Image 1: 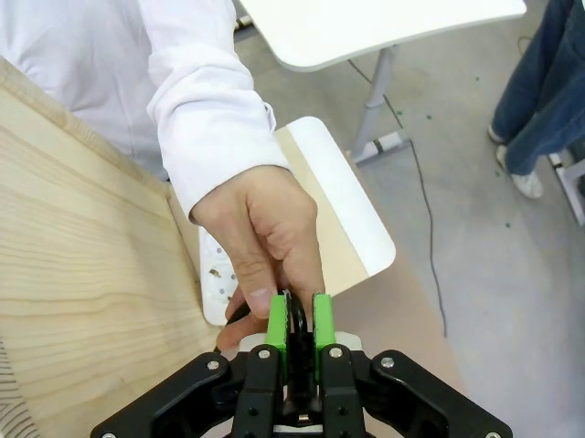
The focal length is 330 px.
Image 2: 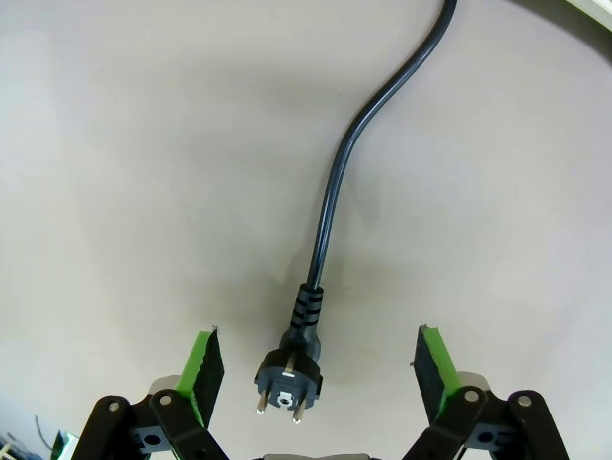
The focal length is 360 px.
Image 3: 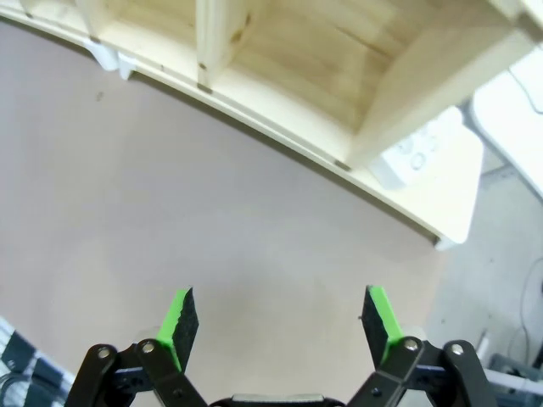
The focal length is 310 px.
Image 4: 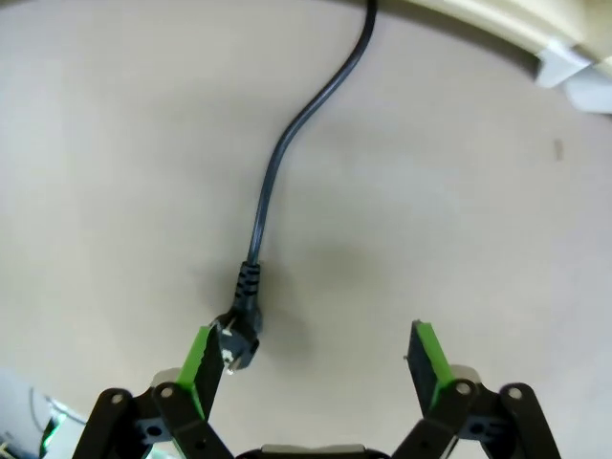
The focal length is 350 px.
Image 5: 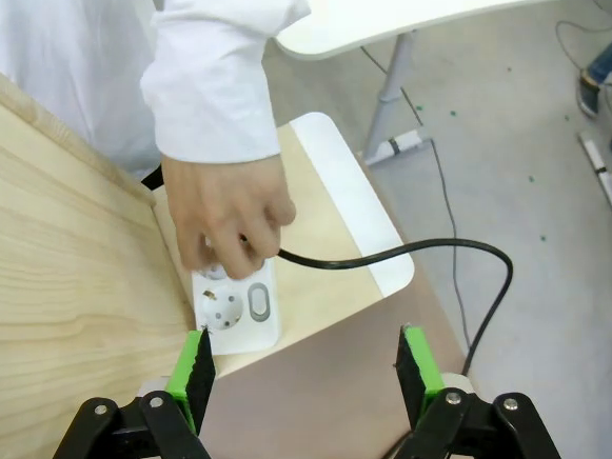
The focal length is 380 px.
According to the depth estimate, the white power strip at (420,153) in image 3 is 14.0 in from the camera.
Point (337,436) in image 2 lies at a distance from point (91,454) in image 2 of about 7.9 in.
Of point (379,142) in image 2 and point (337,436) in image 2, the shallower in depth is point (379,142) in image 2.
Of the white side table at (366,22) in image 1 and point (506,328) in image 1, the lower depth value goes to the white side table at (366,22) in image 1.
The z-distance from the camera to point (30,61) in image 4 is 8.0 in.
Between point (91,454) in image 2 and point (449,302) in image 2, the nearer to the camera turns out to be point (91,454) in image 2.
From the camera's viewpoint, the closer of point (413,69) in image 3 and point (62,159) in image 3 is point (413,69) in image 3.
